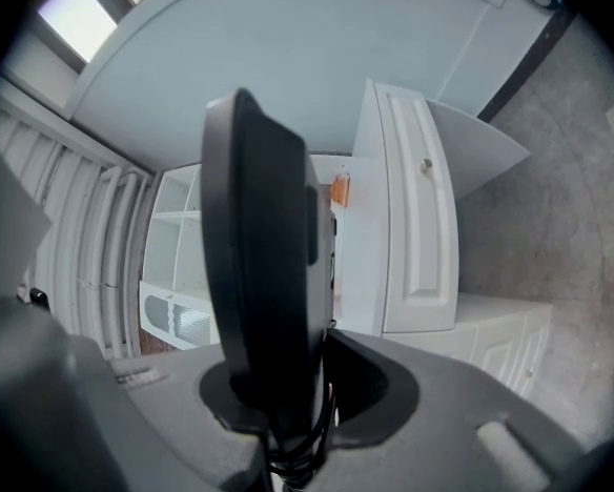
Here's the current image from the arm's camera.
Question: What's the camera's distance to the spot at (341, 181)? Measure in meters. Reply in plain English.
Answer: The distance between the lens and the spot at (341, 181) is 0.736 m.

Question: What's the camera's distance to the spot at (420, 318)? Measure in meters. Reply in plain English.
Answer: The distance between the lens and the spot at (420, 318) is 0.222 m.

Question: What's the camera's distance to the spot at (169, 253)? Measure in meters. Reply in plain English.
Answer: The distance between the lens and the spot at (169, 253) is 0.882 m.

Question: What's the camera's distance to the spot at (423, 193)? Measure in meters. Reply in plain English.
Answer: The distance between the lens and the spot at (423, 193) is 0.245 m.

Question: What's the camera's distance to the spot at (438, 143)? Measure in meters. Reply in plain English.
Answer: The distance between the lens and the spot at (438, 143) is 0.255 m.

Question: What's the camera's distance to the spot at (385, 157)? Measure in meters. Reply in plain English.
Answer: The distance between the lens and the spot at (385, 157) is 0.263 m.

